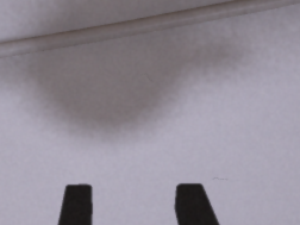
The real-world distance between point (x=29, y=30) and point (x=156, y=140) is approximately 7.8 cm.
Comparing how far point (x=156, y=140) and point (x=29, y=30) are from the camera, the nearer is point (x=29, y=30).
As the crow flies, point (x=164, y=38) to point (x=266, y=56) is 4.5 cm.
